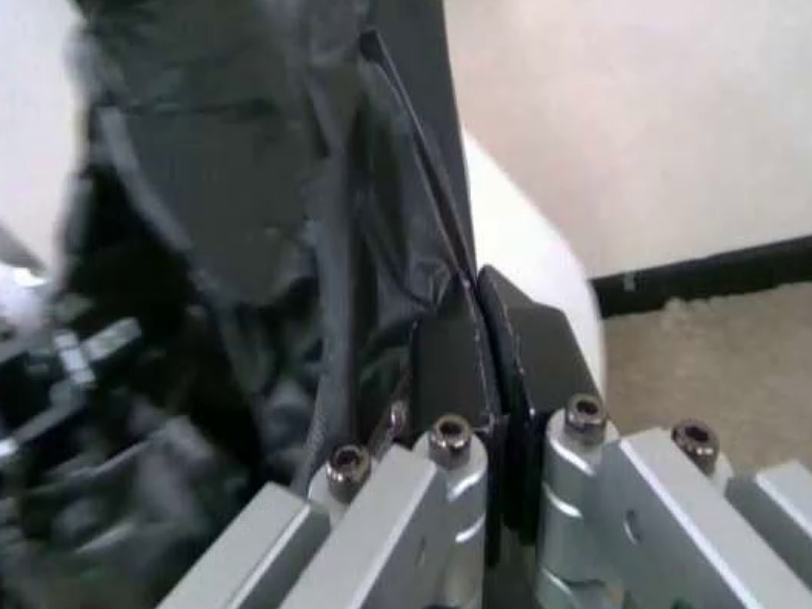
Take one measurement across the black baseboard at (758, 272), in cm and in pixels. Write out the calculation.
Physical size: about 4.6 cm
Edges: (754, 248), (762, 289)
Apparent size = sqrt((762 - 754)^2 + (289 - 248)^2) = 42 px
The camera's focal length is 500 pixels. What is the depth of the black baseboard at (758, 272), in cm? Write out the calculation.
Distance from the camera = focal length * physical size / apparent size = 500 * 4.6 / 42 = 54.8 cm
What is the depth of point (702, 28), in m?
0.393
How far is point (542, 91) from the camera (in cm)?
45.5
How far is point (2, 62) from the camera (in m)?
0.511
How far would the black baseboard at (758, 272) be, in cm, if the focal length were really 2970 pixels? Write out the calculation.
Distance from the camera = focal length * physical size / apparent size = 2970 * 4.6 / 42 = 325.3 cm
